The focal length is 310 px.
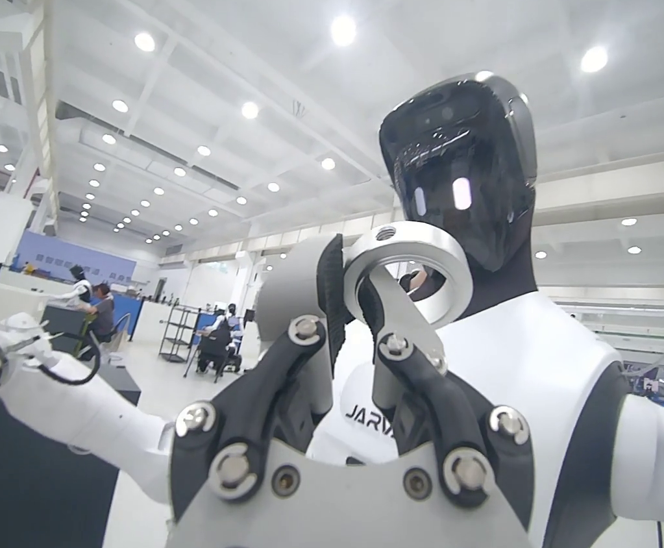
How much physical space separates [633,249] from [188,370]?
27.579 ft

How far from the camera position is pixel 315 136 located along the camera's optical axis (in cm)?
532.7

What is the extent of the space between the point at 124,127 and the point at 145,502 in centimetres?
659.0

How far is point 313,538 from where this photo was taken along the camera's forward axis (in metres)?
0.053

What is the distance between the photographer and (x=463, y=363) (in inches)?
10.07

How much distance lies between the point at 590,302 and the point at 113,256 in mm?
10497

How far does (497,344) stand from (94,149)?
8.462m

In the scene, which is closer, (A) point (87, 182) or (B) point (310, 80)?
(B) point (310, 80)

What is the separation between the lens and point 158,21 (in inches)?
154.92

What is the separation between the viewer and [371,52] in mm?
3999

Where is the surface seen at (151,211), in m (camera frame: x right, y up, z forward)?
(-4.321, 1.499, 7.520)

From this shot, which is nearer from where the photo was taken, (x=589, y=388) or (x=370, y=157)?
(x=589, y=388)

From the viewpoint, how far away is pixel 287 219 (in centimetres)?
791.0

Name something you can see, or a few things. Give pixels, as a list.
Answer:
- silver metal collar ring [442, 241]

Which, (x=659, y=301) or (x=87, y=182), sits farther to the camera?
(x=87, y=182)

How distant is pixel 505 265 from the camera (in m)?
0.336

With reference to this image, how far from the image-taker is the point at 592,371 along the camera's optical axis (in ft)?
0.719

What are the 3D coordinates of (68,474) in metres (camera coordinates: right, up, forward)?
(-0.779, -0.590, 0.904)
